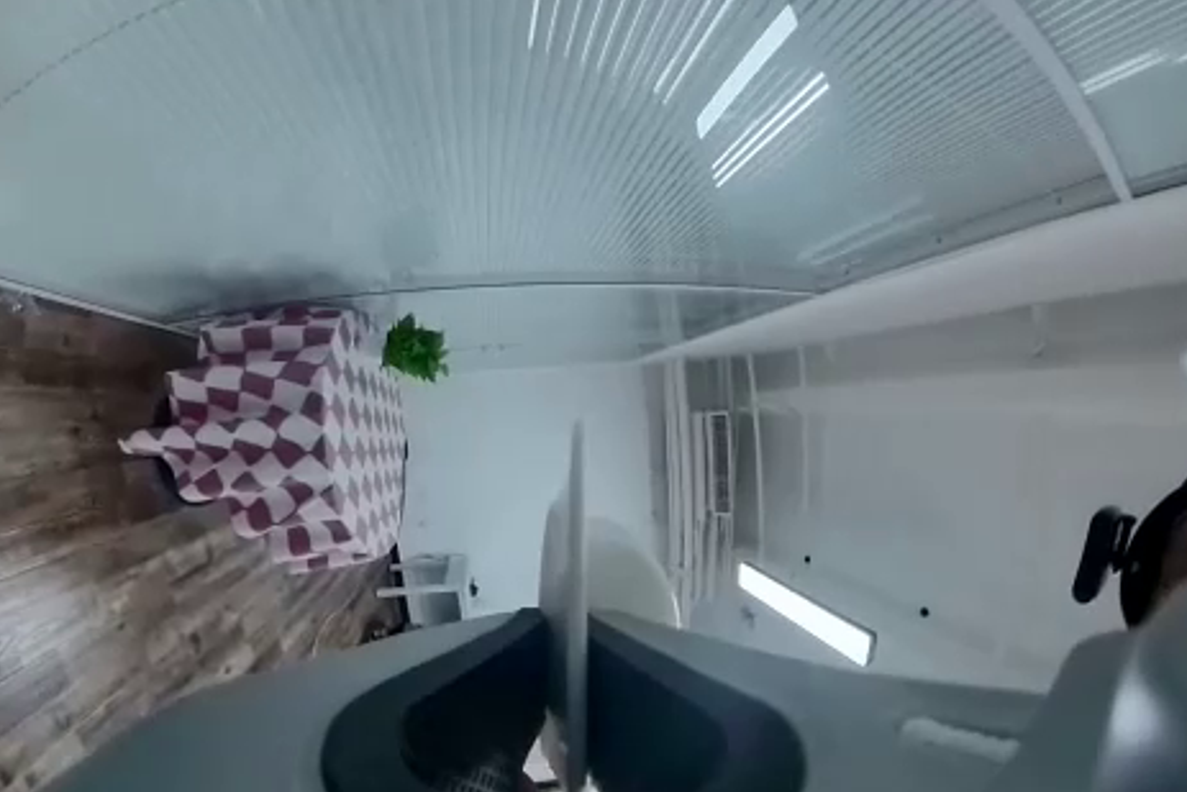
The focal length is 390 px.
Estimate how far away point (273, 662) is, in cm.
131.8
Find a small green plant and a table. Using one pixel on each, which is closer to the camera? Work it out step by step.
Small green plant: at (416, 349), depth ≈ 104.0 cm
Table: at (275, 426), depth ≈ 78.3 cm
Compare the depths: 78.3 < 104.0
Closer to the camera: table
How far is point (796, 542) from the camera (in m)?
2.832
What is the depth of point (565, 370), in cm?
362.8
